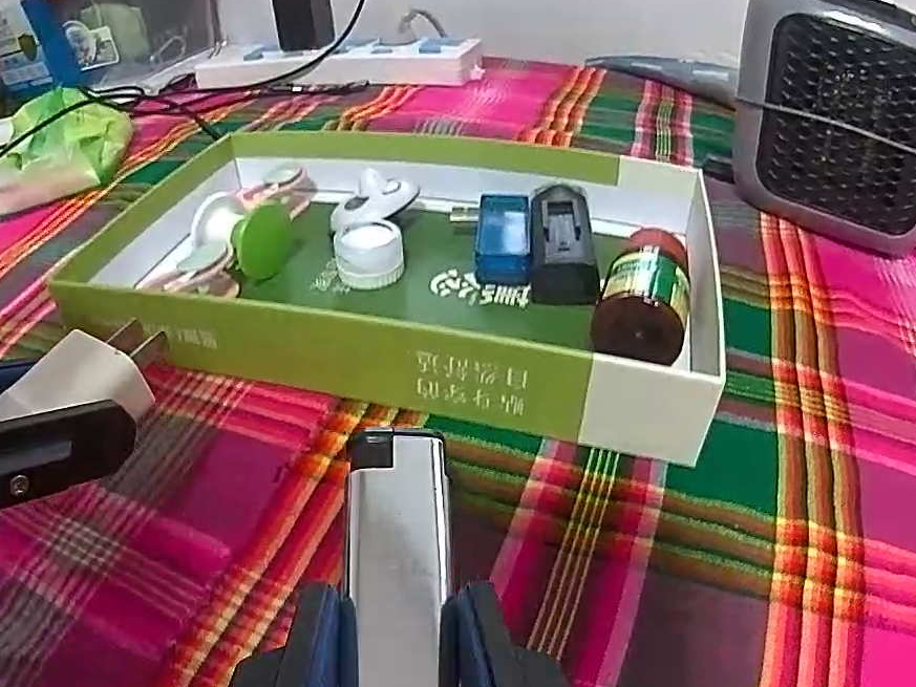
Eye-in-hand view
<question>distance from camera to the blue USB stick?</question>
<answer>0.250 m.</answer>
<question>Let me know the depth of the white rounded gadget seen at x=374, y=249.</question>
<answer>0.242 m.</answer>
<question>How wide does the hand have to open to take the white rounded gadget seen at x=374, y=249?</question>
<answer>0.027 m.</answer>
